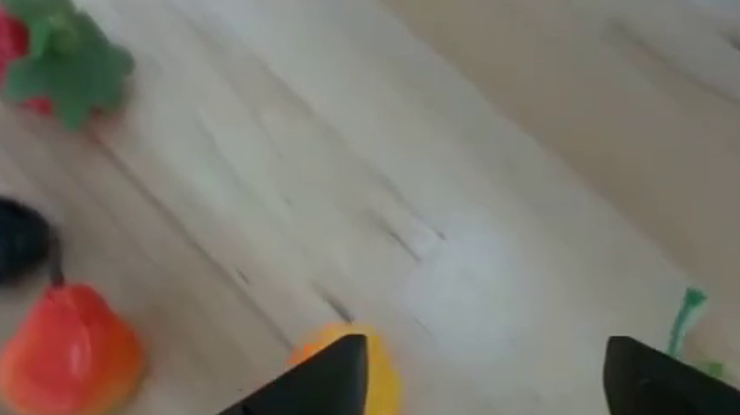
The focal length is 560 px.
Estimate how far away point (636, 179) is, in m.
0.176
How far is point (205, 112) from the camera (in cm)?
17.5
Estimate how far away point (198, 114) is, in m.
0.175
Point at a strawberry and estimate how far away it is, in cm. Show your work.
Location: (59, 69)
Edge pixels: (0, 93), (83, 13)
Size in the image = sqrt((83 - 0)^2 + (93 - 13)^2) = 115 px
Real size ≈ 3.2 cm
Distance = focal length * real size / size in the image = 560 * 3.2 / 115 = 15.6 cm
